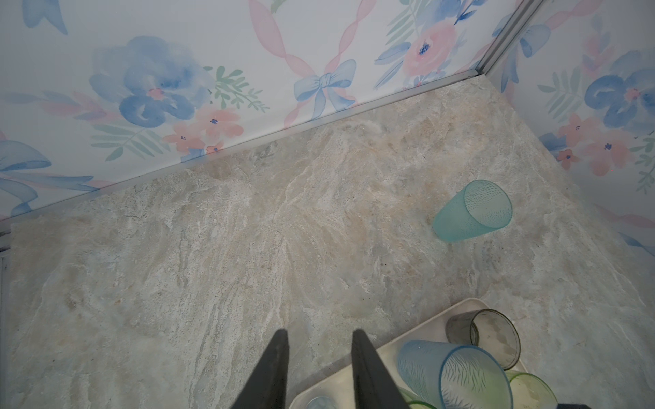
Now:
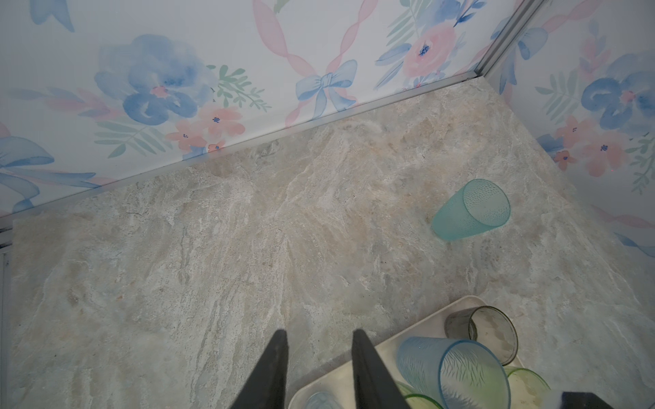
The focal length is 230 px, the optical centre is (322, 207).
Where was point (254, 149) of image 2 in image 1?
[253, 150]
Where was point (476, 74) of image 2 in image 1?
[477, 72]
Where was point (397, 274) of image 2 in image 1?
[397, 277]
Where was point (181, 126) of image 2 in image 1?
[178, 128]
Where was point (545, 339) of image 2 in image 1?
[548, 341]
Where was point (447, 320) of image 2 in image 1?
[448, 323]
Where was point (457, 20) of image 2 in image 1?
[458, 18]
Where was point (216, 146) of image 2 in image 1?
[214, 148]
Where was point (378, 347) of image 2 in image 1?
[378, 350]
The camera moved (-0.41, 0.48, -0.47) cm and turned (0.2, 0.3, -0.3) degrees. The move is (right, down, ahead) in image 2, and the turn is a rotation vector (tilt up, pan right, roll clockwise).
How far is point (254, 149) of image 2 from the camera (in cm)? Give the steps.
Same point in image 1: (253, 150)
Lens distortion: small
Corrected for the turn = (253, 150) rotated by (-0.2, -0.3, 0.3) degrees = (252, 150)
Disparity in x = 252 - 254 = -2 px, too small to triangulate
Depth by eye ≈ 50.5 cm
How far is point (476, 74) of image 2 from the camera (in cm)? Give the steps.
Same point in image 1: (477, 72)
Lens distortion: small, but non-square pixels can throw off triangulation
Depth by eye ≈ 69.8 cm
